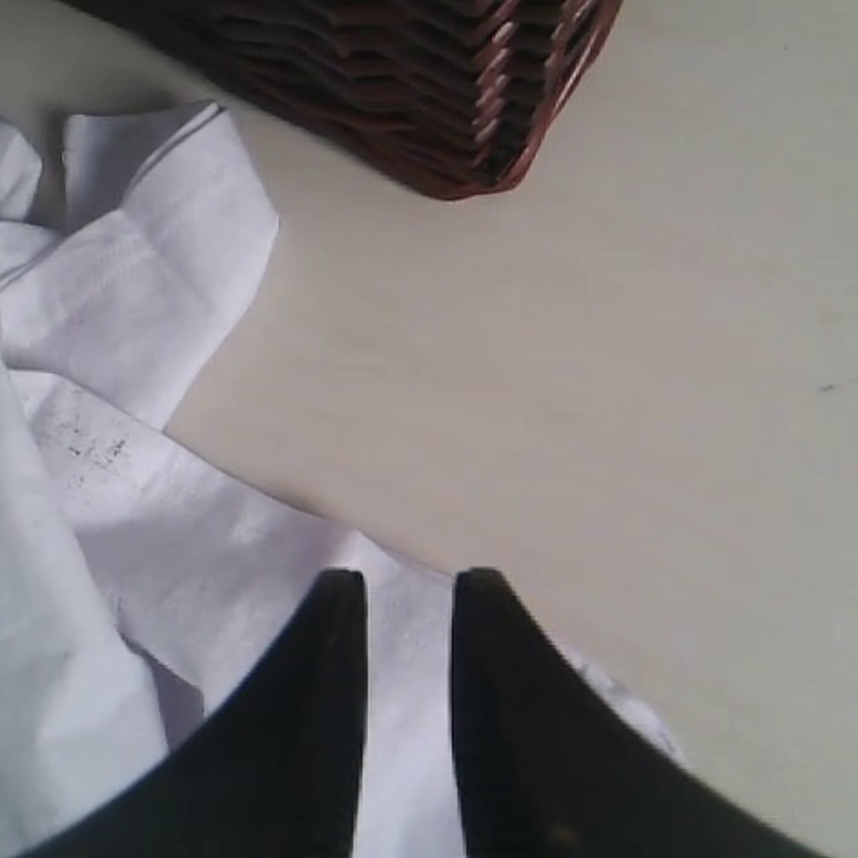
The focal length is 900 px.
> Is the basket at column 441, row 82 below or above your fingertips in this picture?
above
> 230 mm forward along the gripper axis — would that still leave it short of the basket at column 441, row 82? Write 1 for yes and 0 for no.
0
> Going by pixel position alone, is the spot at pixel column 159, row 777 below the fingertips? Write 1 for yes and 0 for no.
1
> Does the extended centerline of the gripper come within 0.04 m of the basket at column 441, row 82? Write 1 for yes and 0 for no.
0
